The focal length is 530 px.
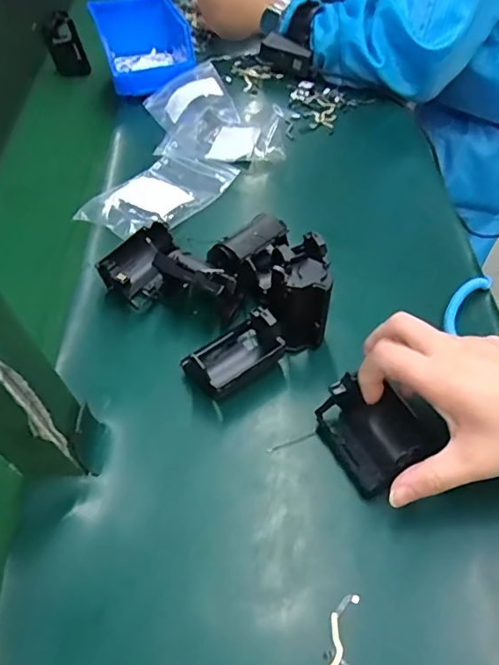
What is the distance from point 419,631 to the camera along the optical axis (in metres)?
0.28

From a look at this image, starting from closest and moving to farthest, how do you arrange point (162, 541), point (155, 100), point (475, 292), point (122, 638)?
1. point (122, 638)
2. point (162, 541)
3. point (475, 292)
4. point (155, 100)

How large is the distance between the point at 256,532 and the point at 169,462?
0.256 ft

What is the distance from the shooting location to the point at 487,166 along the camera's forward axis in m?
0.88

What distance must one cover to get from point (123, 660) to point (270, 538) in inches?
4.16

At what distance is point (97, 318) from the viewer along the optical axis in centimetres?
45.2

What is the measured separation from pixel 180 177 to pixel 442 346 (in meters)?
0.39

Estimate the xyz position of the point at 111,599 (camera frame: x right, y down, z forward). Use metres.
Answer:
(-0.081, 0.157, 0.299)

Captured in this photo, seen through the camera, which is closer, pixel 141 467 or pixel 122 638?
pixel 122 638

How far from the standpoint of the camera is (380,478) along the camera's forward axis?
0.33 meters

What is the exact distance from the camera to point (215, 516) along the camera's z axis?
33.1cm

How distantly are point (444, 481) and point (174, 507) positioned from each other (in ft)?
0.56

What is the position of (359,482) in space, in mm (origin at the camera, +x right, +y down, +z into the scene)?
(73, 101, 338)

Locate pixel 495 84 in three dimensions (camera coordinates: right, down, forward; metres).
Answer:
(0.350, -0.348, 0.766)

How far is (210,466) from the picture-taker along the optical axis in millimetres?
355

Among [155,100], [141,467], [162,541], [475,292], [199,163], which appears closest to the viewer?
[162,541]

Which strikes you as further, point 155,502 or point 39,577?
point 155,502

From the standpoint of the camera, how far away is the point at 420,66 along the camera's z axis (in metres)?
0.65

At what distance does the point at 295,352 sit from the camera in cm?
41.9

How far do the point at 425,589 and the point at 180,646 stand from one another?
144 millimetres

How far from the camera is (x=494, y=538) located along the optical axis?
30.1cm

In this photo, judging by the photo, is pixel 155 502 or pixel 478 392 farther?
pixel 155 502

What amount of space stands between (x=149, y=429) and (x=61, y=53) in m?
0.66
